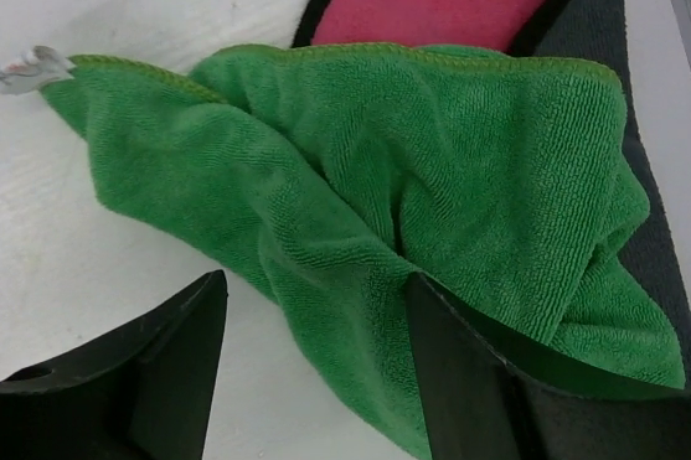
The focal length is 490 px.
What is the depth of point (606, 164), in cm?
14.7
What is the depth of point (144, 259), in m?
0.21
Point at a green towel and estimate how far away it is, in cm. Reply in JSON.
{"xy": [333, 171], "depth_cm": 17.0}
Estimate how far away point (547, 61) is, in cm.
15.2
